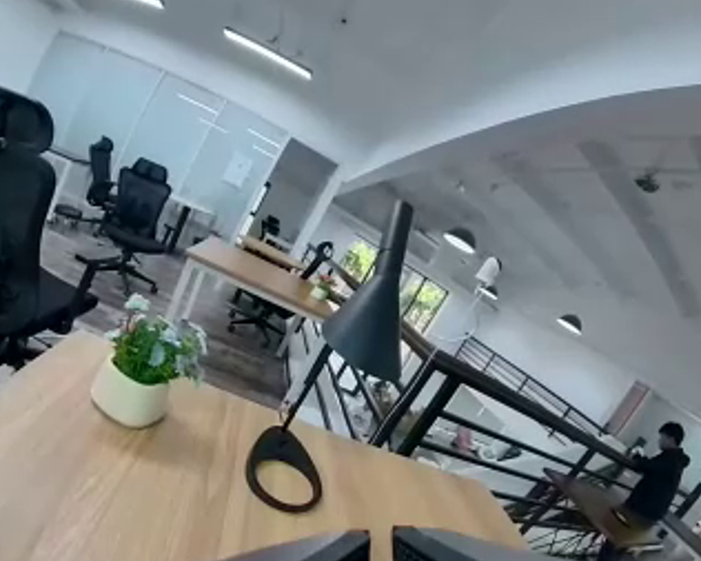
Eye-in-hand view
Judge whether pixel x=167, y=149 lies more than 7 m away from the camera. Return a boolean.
False
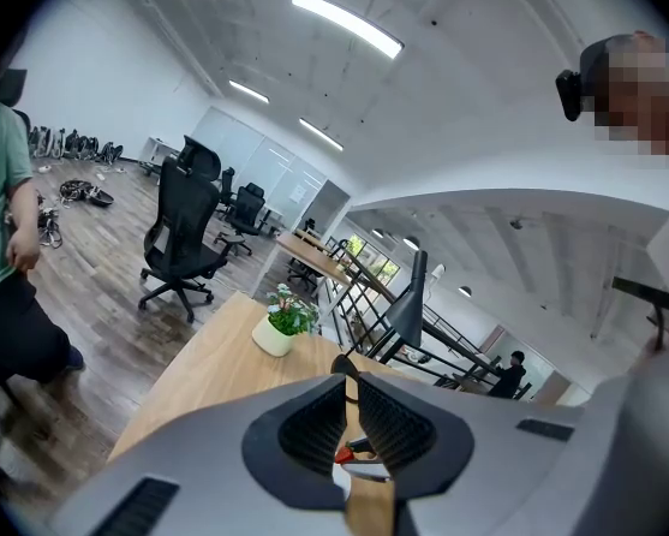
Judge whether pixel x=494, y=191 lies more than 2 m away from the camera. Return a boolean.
False
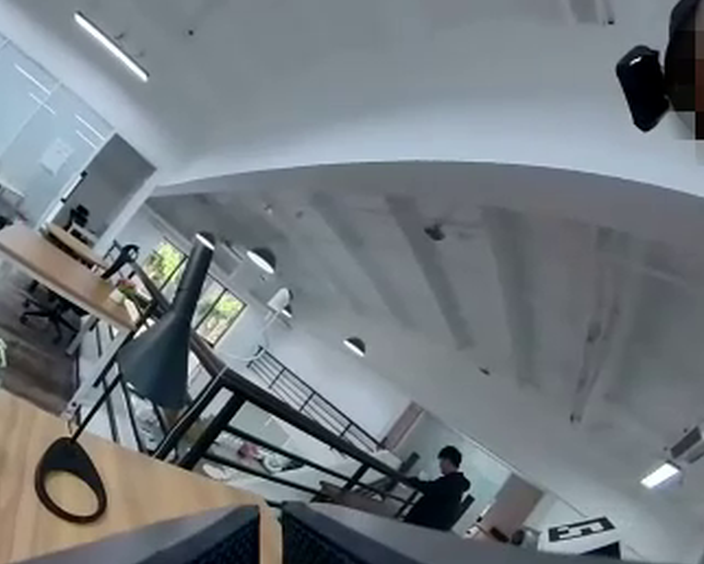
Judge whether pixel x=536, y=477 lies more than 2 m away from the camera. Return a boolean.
True
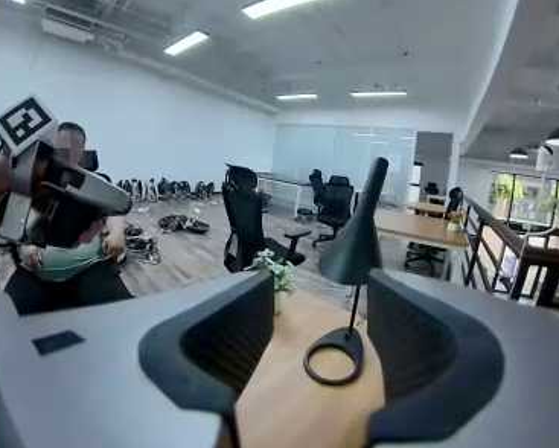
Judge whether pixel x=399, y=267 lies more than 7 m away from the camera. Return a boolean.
False
